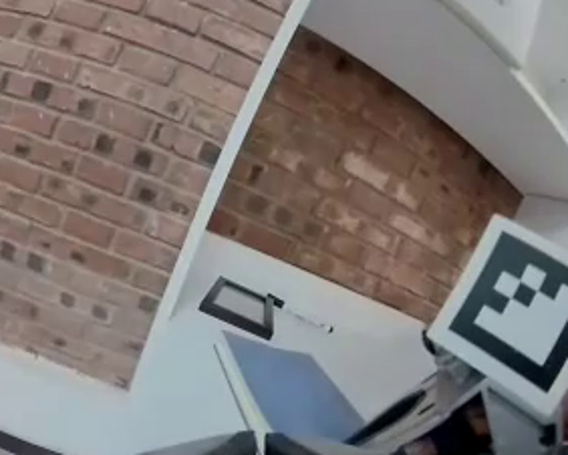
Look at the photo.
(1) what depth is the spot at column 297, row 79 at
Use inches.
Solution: about 24.8 inches
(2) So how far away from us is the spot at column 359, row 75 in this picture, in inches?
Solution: about 25.8 inches
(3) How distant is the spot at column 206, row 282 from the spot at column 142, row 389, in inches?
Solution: about 11.7 inches
